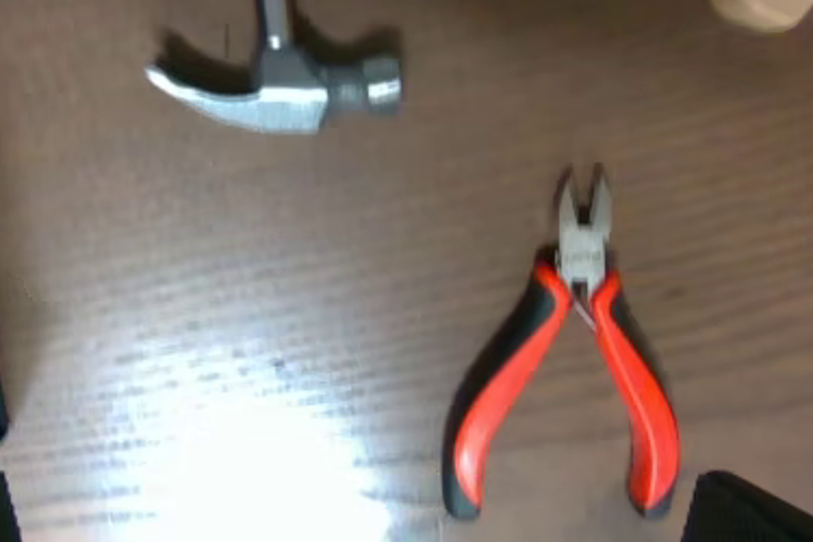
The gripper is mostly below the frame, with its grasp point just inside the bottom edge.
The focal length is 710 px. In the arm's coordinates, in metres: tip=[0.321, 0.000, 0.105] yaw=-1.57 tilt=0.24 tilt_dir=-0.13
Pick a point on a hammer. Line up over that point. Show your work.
Hammer: at (304, 89)
Where the gripper would land: (334, 313)
Gap right in the picture ≈ -0.008 m
Gap up in the picture ≈ 0.064 m
Picture right, in the arm's axes = (cos(yaw), sin(yaw)) = (cos(-1.57), sin(-1.57)) = (0.001, -1.000)
Picture up, in the arm's axes = (-sin(yaw), cos(yaw)) = (1.000, 0.001)
Move = gap right × picture right + gap up × picture up = -0.008 × (0.001, -1.000) + 0.064 × (1.000, 0.001) = (0.064, 0.008) m
New position = tip + move = (0.321, 0.000) + (0.064, 0.008) = (0.385, 0.008) m
Length of the move = √(0.064² + 0.008²) = 0.064 m
Lined up before moving (within 0.02 m)? 0.064 ≥ 0.02, so no
